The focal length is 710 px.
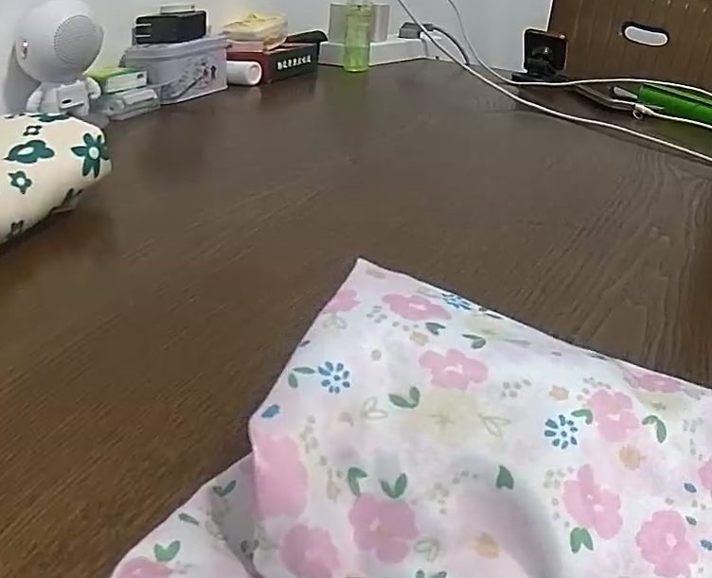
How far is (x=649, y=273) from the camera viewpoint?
36.2cm

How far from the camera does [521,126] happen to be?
2.127 ft

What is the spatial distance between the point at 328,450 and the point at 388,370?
0.092 feet

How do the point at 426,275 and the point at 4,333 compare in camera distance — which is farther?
the point at 426,275

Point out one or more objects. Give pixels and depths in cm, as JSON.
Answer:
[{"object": "green bottle", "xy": [358, 26], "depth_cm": 89.4}, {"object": "white robot toy", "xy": [56, 57], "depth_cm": 59.0}, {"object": "brown wooden table", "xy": [376, 198], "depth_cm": 44.4}, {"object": "pink floral garment", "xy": [470, 451], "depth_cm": 17.1}]

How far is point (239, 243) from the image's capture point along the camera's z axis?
15.00 inches

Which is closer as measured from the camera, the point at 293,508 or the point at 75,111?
the point at 293,508

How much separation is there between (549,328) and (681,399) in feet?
0.378

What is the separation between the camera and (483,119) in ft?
2.187

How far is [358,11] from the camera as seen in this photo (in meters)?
0.892

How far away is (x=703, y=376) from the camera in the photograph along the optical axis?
272mm

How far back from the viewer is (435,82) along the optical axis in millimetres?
825

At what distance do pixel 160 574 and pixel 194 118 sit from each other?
1.841 feet

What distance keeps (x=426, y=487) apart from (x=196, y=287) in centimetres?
19.9

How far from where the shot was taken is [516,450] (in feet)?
0.561

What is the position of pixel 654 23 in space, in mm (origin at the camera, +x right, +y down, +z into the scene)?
(547, -545, 1232)

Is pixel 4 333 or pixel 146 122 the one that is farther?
pixel 146 122

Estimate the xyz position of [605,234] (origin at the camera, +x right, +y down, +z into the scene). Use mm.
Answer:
(147, -36, 408)
